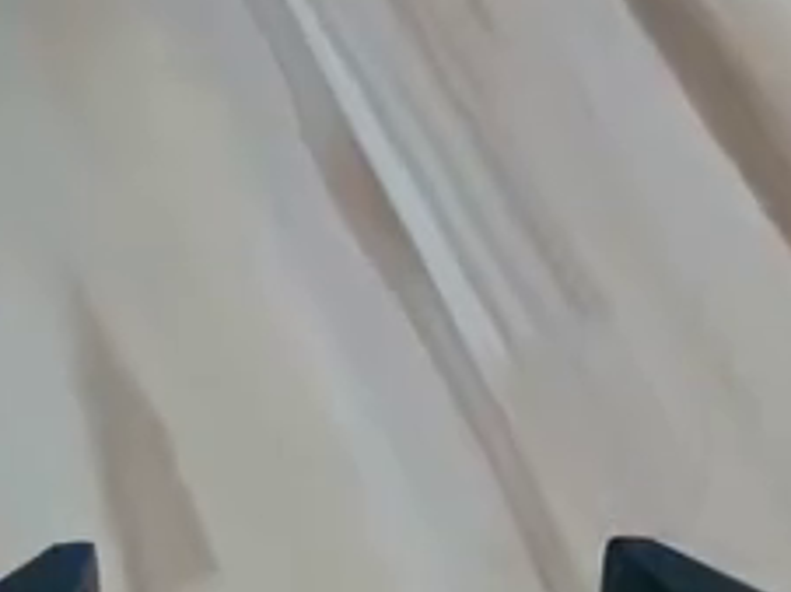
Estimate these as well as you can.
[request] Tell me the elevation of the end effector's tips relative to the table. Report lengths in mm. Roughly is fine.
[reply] 205 mm
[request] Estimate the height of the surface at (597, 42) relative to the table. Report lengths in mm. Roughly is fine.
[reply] 0 mm
